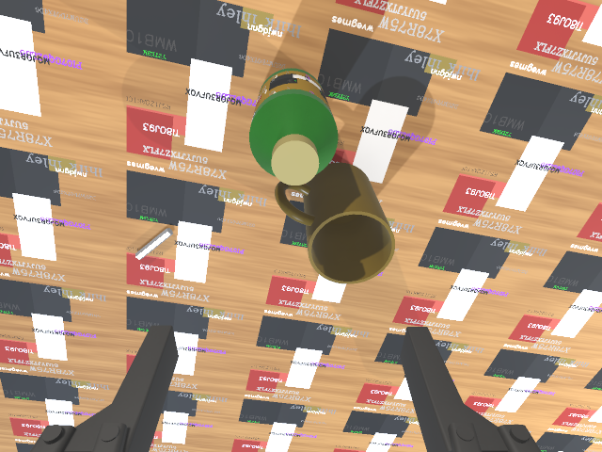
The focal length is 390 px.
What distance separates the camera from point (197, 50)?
35.4 cm

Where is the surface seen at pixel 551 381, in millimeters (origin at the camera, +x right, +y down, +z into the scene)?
(387, 240, 609)

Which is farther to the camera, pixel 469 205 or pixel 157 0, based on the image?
pixel 469 205

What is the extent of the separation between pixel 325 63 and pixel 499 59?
0.162 meters

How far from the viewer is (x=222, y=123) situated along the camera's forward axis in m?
0.389

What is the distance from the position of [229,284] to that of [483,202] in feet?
1.030

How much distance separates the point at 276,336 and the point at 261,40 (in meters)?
0.368

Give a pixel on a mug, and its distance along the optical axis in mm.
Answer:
(344,236), 423 mm

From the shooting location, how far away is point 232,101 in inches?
14.89

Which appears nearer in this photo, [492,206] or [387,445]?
[492,206]

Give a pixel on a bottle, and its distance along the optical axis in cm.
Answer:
[293, 127], 25.8 cm

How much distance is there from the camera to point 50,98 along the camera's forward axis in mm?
371

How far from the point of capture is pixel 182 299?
1.642 ft

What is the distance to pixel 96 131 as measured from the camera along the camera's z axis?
1.274 feet

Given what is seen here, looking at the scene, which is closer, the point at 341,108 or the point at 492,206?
the point at 341,108

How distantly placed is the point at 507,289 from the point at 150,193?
45.2cm

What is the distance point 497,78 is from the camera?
1.234 feet

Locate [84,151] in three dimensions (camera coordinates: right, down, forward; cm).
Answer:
(-21.9, -7.5, 39.8)

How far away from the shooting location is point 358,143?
0.404m
